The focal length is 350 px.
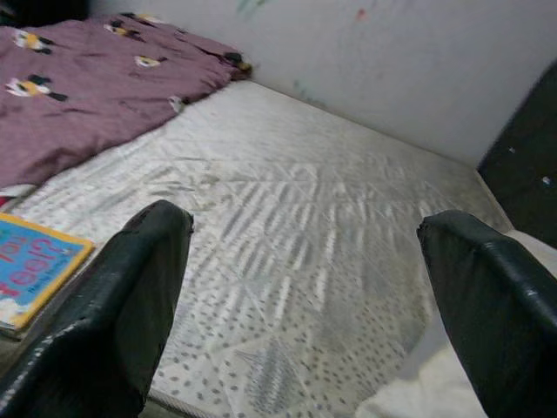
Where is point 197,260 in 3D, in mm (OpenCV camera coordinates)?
(-131, 88, 574)

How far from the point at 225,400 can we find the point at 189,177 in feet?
1.546

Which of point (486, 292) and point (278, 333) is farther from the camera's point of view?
point (278, 333)

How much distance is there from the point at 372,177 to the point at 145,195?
670 mm

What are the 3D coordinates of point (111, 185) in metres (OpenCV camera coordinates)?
(-0.309, -0.039, 0.661)

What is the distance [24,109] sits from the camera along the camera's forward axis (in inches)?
29.63

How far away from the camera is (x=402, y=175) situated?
1158 mm

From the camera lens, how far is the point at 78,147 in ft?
2.228

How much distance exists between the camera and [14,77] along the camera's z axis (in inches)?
33.33

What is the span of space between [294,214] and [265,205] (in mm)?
66

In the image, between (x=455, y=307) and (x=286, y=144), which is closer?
(x=455, y=307)

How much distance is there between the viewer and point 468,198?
3.808 feet

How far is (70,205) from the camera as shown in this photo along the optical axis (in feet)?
1.927

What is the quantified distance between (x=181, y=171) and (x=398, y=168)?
0.748 meters

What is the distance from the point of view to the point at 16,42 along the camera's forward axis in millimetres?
1017

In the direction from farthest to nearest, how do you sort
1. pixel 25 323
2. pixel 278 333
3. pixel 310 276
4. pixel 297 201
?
pixel 297 201 → pixel 310 276 → pixel 278 333 → pixel 25 323

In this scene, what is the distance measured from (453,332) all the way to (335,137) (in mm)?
1210

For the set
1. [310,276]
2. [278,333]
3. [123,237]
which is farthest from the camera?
[310,276]

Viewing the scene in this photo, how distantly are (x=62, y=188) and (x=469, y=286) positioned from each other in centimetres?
68.0

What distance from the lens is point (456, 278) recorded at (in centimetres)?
8.3

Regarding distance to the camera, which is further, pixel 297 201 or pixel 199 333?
pixel 297 201

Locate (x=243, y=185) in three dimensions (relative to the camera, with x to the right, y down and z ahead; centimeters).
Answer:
(-7.9, -4.5, 80.2)

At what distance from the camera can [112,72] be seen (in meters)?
1.049
